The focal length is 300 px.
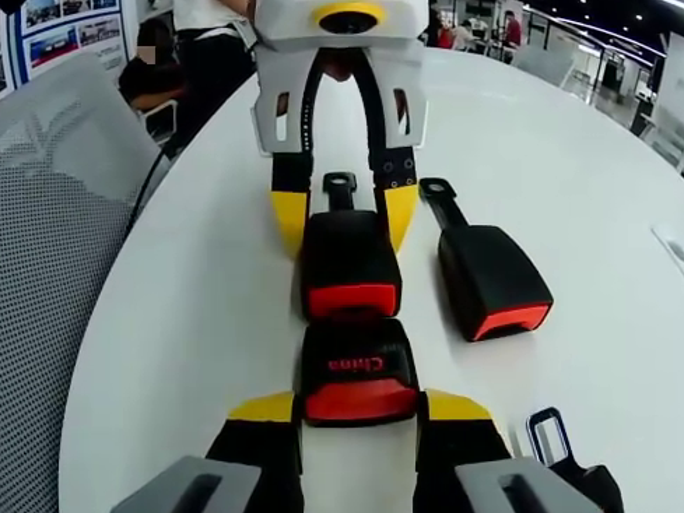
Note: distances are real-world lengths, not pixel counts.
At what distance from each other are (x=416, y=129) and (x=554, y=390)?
16.6 centimetres

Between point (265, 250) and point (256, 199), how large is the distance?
2.73 inches

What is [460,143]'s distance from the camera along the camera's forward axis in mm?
324

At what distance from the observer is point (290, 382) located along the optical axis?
5.29 inches

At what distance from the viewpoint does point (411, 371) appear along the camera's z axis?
4.64 inches

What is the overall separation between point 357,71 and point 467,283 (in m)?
0.134

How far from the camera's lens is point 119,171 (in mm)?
253

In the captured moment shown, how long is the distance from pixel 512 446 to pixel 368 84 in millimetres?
203

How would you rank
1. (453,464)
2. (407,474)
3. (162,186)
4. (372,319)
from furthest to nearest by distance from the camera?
(162,186)
(372,319)
(407,474)
(453,464)

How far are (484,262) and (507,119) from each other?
40.2 cm

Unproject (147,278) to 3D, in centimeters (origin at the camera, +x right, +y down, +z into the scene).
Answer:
(-14.4, 1.5, 18.5)

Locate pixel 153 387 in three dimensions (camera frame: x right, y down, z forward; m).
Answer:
(-0.104, 0.071, 0.127)

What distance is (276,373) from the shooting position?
0.138 meters

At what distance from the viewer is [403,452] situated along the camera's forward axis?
0.108 m

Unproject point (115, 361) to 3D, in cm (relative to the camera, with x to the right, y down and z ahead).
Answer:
(-14.2, 6.3, 13.6)

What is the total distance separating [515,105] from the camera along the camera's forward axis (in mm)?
480

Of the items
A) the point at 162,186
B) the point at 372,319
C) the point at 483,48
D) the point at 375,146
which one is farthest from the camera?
the point at 483,48

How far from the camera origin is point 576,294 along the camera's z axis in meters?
0.163

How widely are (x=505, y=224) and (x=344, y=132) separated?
0.752 feet

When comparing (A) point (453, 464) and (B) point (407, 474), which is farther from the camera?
(B) point (407, 474)

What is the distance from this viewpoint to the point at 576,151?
1.115 ft

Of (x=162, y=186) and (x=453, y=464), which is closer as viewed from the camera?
(x=453, y=464)

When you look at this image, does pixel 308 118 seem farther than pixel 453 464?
Yes
